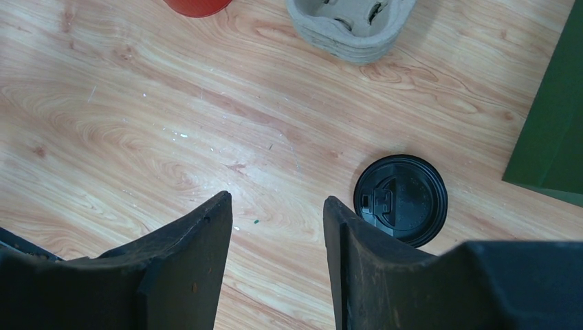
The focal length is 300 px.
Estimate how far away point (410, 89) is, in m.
0.315
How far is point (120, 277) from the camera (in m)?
0.052
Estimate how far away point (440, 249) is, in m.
0.317
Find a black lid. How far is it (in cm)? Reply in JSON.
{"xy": [399, 190], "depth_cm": 30.2}
